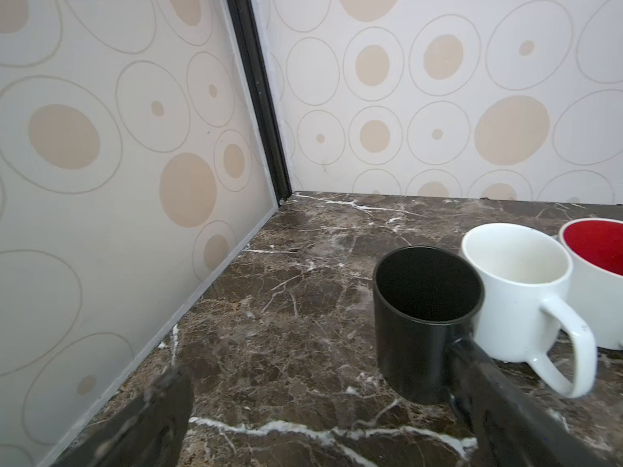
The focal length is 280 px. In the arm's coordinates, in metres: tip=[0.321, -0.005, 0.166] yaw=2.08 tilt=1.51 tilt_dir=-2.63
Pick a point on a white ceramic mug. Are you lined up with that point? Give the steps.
White ceramic mug: pixel (517, 258)
Spot straight below the gripper: below the picture
Offset right in the picture ≈ 0.177 m
Offset up in the picture ≈ 0.160 m
Picture right, in the arm's axes = (cos(yaw), sin(yaw)) = (cos(2.08), sin(2.08)) = (-0.487, 0.873)
Picture up, in the arm's axes = (-sin(yaw), cos(yaw)) = (-0.873, -0.487)
Move = offset right × picture right + offset up × picture up = 0.177 × (-0.487, 0.873) + 0.160 × (-0.873, -0.487) = (-0.226, 0.077) m
New position = tip + move = (0.321, -0.005) + (-0.226, 0.077) = (0.095, 0.072) m
Length of the move = √((-0.226)² + 0.077²) = 0.239 m
Lined up (within 0.02 m)? 0.239 ≥ 0.02, so no
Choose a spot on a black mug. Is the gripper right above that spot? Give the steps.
Black mug: pixel (435, 366)
Spot straight below the gripper: below the picture
Offset right in the picture ≈ 0.068 m
Offset up in the picture ≈ 0.071 m
Picture right, in the arm's axes = (cos(yaw), sin(yaw)) = (cos(2.08), sin(2.08)) = (-0.487, 0.873)
Picture up, in the arm's axes = (-sin(yaw), cos(yaw)) = (-0.873, -0.487)
Move = offset right × picture right + offset up × picture up = 0.068 × (-0.487, 0.873) + 0.071 × (-0.873, -0.487) = (-0.095, 0.025) m
New position = tip + move = (0.321, -0.005) + (-0.095, 0.025) = (0.226, 0.020) m
Length of the move = √((-0.095)² + 0.025²) = 0.098 m
Lined up (within 0.02 m)? 0.098 ≥ 0.02, so no
